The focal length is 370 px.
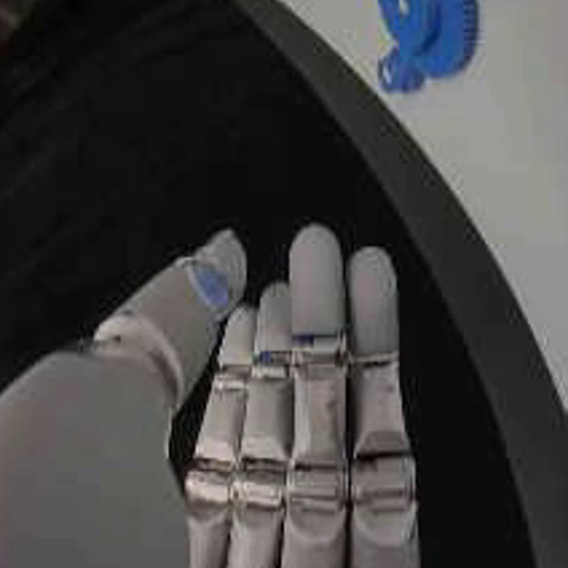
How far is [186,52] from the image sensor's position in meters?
1.145

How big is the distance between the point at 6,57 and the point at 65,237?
924mm

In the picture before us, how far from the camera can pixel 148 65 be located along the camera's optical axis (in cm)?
115.3

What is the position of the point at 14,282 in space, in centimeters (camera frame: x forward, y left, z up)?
(90.7, 80.2, 4.4)

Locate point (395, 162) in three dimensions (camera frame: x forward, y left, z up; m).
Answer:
(0.307, -0.094, 0.082)

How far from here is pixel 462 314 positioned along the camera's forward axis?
27.7cm

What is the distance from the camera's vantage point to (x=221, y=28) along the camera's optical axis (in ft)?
3.817

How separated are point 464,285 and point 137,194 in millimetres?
878

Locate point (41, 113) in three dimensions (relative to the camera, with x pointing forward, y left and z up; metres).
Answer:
(1.193, 0.881, 0.601)

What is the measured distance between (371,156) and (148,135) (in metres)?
0.866

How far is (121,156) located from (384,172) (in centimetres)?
90.7

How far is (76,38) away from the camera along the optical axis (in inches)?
51.48

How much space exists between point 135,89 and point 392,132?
1079 millimetres

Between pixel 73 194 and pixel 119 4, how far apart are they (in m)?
0.799

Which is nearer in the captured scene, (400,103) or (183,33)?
(400,103)

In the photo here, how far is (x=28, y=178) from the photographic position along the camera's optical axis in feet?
3.513

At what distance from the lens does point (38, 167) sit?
108.0cm

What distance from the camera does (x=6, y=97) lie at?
130.7cm

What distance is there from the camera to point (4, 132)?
1222 mm
